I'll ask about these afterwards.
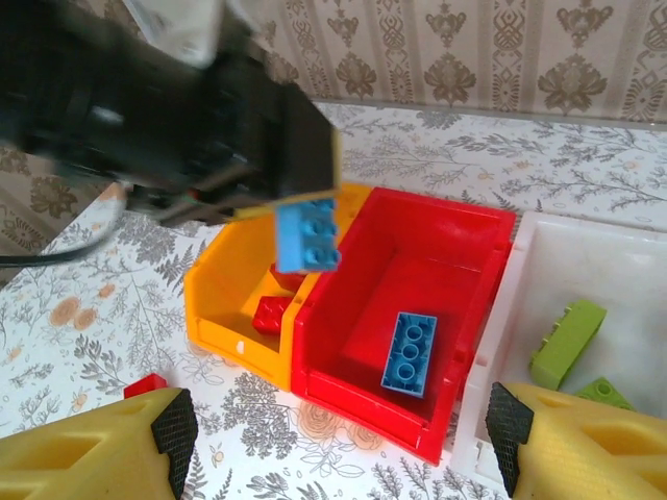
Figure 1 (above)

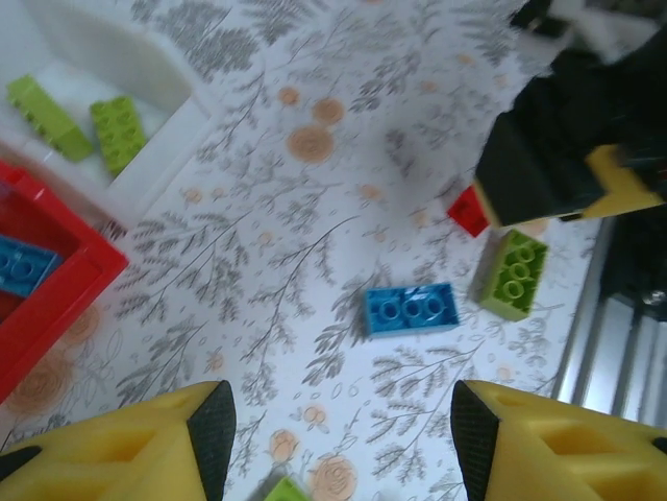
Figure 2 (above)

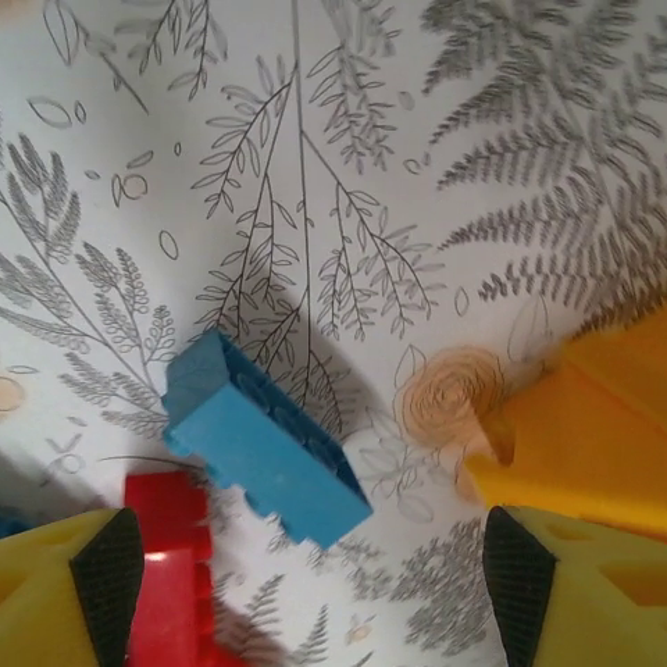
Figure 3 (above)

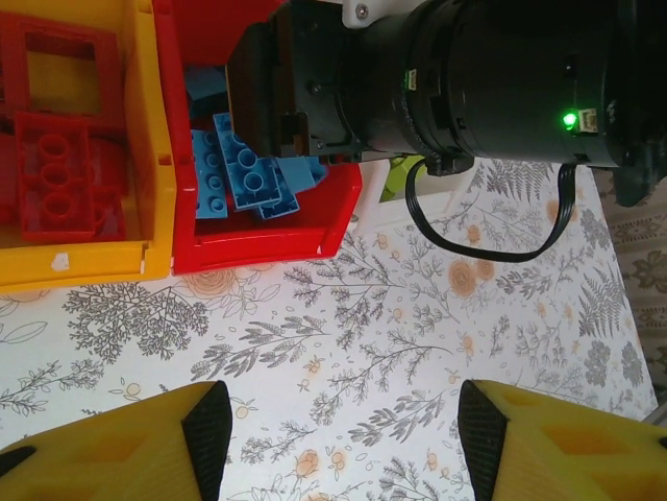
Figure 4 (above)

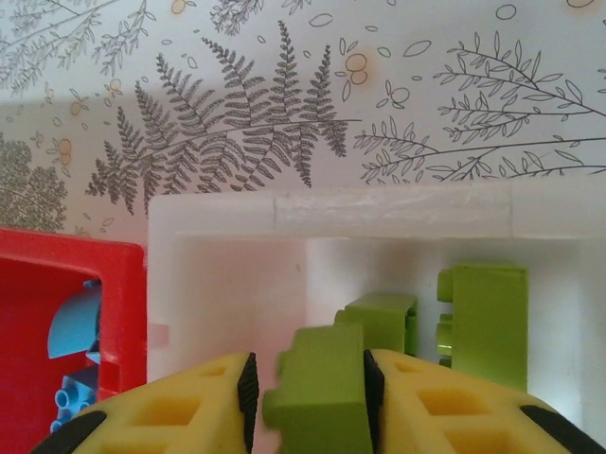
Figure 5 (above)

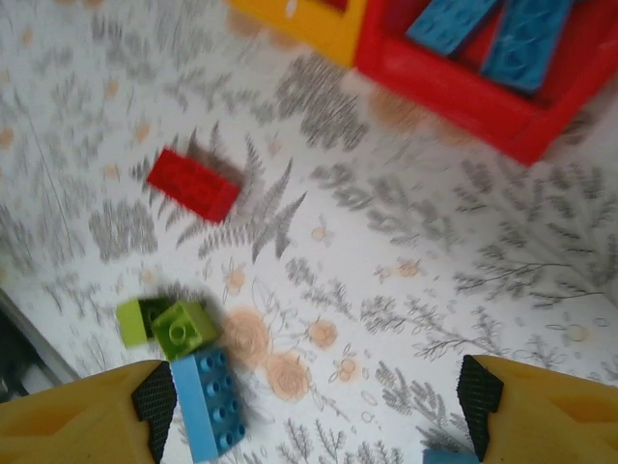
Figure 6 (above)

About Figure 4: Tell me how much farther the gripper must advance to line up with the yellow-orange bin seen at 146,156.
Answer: roughly 6.0in
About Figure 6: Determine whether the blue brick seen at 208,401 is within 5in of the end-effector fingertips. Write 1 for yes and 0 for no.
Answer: 0
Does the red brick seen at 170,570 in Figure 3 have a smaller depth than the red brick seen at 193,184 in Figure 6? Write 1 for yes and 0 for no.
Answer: 1
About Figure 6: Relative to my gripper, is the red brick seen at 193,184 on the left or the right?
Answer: left
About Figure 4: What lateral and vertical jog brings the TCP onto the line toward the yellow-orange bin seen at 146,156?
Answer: 4.2in to the left and 0.8in up
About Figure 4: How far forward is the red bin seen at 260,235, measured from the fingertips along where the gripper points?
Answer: roughly 6.9in
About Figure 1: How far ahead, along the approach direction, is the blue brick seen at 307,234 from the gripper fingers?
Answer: roughly 5.4in
